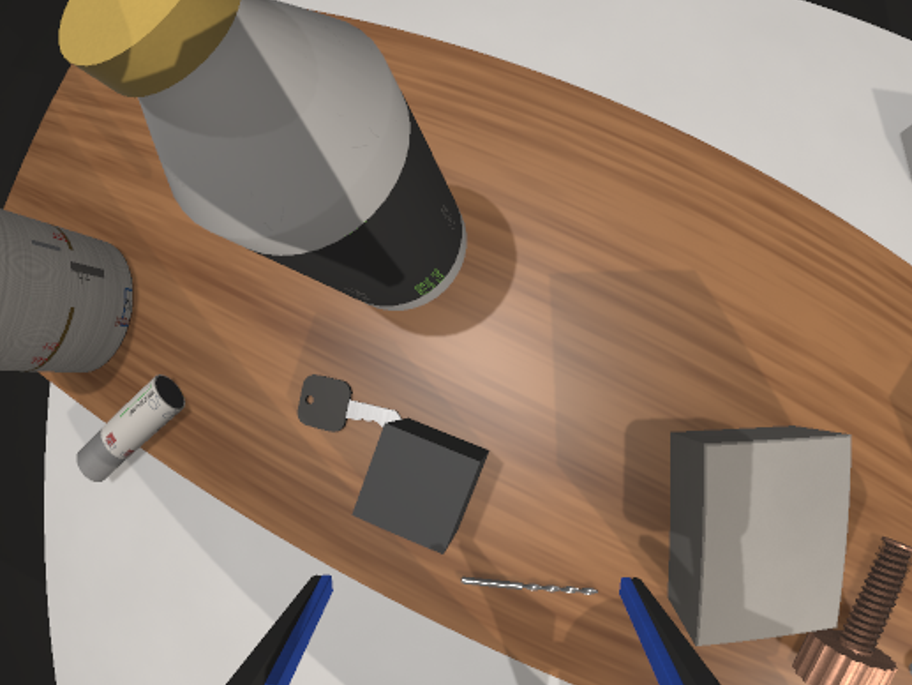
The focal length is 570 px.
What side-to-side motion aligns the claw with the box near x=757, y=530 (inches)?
right 3.8 in

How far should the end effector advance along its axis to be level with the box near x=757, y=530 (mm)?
about 50 mm

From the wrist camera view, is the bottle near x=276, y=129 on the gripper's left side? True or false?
true

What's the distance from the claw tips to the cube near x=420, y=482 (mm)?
about 83 mm

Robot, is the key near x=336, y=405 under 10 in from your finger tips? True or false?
true

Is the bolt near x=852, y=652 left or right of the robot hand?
right

